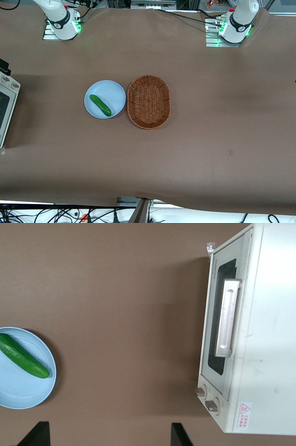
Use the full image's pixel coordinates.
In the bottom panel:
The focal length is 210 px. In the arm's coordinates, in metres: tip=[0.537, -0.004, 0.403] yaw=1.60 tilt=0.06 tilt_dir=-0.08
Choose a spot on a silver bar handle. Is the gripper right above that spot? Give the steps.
Silver bar handle: pixel (227, 318)
Spot straight below the gripper: (125, 343)
Error right in the picture ≈ 0.182 m
Error up in the picture ≈ 0.068 m
Picture right, in the arm's axes = (cos(yaw), sin(yaw)) = (cos(1.60), sin(1.60)) = (-0.029, 1.000)
Picture up, in the arm's axes = (-sin(yaw), cos(yaw)) = (-1.000, -0.029)
Move = error right × picture right + error up × picture up = 0.182 × (-0.029, 1.000) + 0.068 × (-1.000, -0.029) = (-0.073, 0.180) m
Target = tip + move = (0.537, -0.004) + (-0.073, 0.180) = (0.464, 0.176) m
Distance to move = √((-0.073)² + 0.180²) = 0.194 m
Lined up (within 0.02 m)? 0.194 ≥ 0.02, so no
